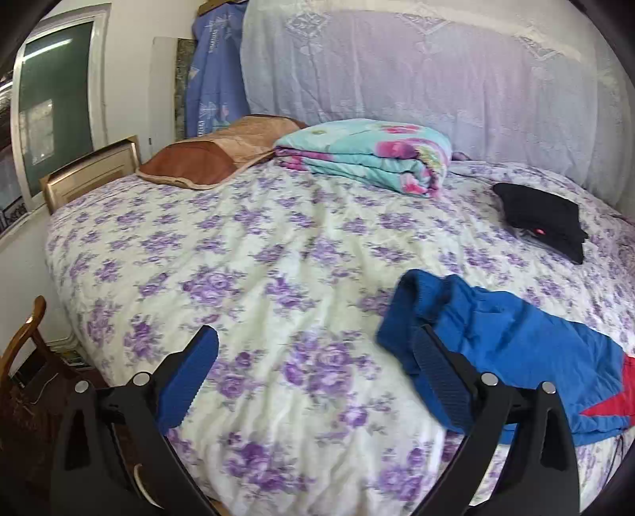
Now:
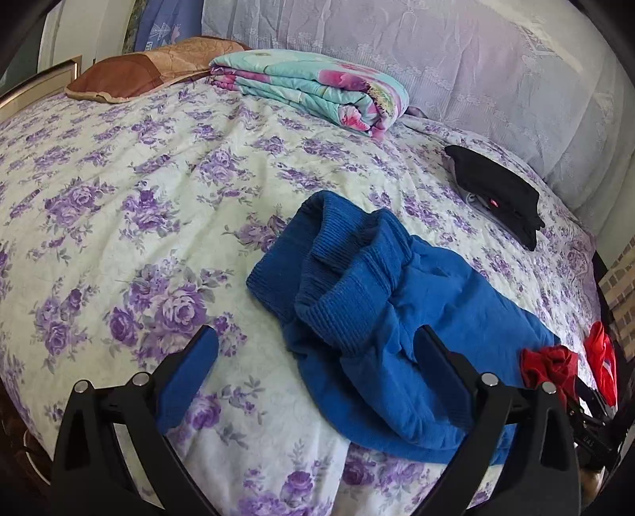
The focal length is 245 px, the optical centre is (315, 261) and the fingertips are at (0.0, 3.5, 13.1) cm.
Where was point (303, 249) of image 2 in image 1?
[407, 311]
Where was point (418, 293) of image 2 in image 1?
[482, 327]
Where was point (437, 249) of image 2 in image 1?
[493, 293]
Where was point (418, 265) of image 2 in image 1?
[480, 308]
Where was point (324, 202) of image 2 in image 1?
[416, 279]
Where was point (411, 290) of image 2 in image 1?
[477, 326]
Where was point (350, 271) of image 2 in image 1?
[438, 321]
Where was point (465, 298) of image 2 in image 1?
[518, 325]
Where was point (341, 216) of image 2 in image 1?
[428, 287]
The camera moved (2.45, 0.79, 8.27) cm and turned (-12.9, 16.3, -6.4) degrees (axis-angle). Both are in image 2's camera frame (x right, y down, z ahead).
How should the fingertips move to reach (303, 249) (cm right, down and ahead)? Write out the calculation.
Same point in image 1: (407, 311)
Lens distortion: too large to triangulate
Depth by eye ≈ 13.8 cm
Right of the camera = (x − centre x) × depth / focal length = (303 − 315) × 13.8 / 245 = -0.7 cm
Down from the camera = (y − centre y) × depth / focal length = (249 − 261) × 13.8 / 245 = -0.7 cm
Offset = (right, down, depth) − fingertips = (-0.7, -0.7, 13.8) − (0.0, 3.5, 13.1) = (-0.7, -4.2, 0.7) cm
Between the fingers? no
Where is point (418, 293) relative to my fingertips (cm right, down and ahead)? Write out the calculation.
Same point in image 1: (482, 327)
Lens distortion: too large to triangulate
Depth by eye ≈ 14.1 cm
Right of the camera ≈ 6.4 cm
Down from the camera ≈ 2.0 cm
Offset = (right, down, depth) − fingertips = (6.4, 2.0, 14.1) − (0.0, 3.5, 13.1) = (6.4, -1.5, 1.0) cm
Between the fingers? no
